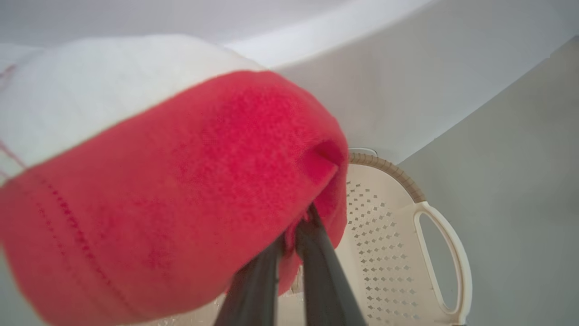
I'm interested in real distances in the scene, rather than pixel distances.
Checking: how far is the spot at pixel (412, 188) from the spot at pixel (392, 195)?
Answer:
23 mm.
I need to know if the spot at pixel (392, 195) is closer than 100 mm to the camera. (Y/N)
Answer:
N.
Tell me the distance between the camera and the spot at pixel (420, 200).
Answer:
218 mm.
